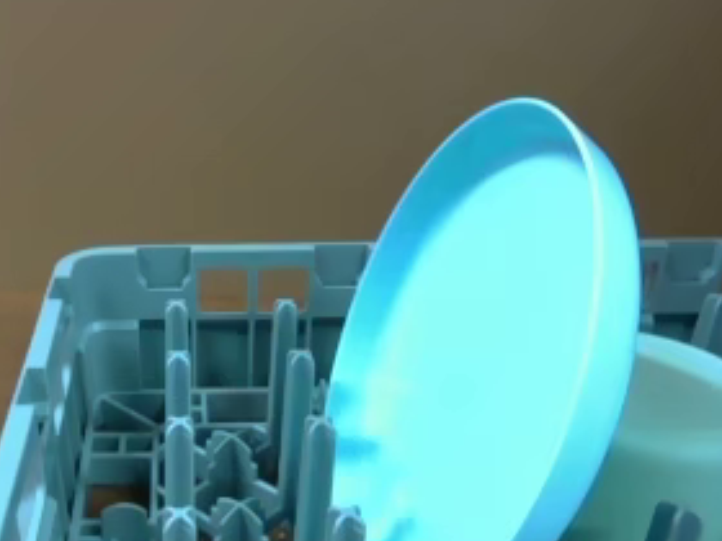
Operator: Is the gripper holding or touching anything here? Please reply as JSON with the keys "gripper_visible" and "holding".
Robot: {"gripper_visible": false, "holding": null}
Operator: i need the depth for the plate seen at (498, 361)
[m] Roughly is fine.
Robot: about 0.32 meters
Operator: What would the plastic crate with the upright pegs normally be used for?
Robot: Holding dishes for washing or drying
Operator: distance from the spot at (305, 78) to the plate seen at (498, 361), in m? Roughly is fine.
Robot: about 0.32 meters
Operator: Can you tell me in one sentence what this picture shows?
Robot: A shallow bright blue dish stands tilted in a grey-blue plastic rack with upright pegs, with a pale green rounded dish partly visible at the right and a plain brown surface behind.
